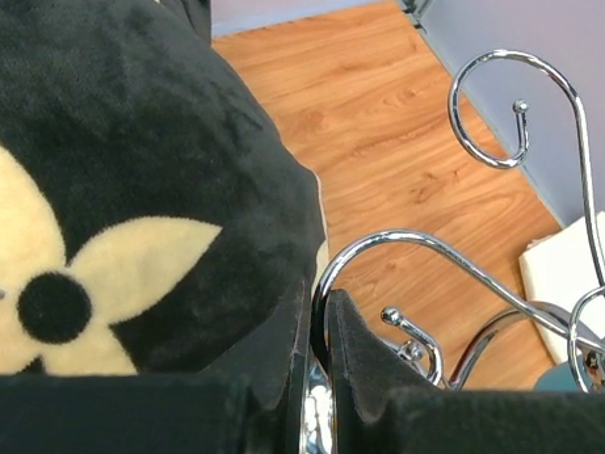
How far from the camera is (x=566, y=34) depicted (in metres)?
0.632

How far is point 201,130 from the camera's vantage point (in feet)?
0.910

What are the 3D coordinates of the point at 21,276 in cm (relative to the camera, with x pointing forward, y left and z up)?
(22.7, 12.2, -2.2)

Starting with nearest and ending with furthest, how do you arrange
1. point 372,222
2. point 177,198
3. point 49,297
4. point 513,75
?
point 49,297 → point 177,198 → point 372,222 → point 513,75

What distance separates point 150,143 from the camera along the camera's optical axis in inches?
10.22

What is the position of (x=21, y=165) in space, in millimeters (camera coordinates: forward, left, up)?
(228, 123, 27)

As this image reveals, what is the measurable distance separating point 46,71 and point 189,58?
8.0cm

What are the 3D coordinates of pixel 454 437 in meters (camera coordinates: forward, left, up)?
(0.032, -0.010, -0.013)

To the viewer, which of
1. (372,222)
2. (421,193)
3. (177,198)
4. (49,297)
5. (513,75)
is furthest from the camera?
(513,75)

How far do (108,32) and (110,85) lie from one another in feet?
0.106

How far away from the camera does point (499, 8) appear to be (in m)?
0.693

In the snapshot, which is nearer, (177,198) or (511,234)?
(177,198)

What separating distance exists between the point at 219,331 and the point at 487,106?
1.939 ft

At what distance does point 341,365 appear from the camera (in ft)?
0.286

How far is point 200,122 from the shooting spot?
27.8 centimetres

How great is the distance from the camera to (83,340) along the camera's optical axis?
0.250 m

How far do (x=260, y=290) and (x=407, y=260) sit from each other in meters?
0.295

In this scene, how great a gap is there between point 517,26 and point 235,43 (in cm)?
38.0

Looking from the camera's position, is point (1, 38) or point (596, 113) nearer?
point (1, 38)

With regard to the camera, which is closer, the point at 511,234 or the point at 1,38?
the point at 1,38

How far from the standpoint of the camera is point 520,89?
712mm

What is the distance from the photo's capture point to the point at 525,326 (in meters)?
0.576

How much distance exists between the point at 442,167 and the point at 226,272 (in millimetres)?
426
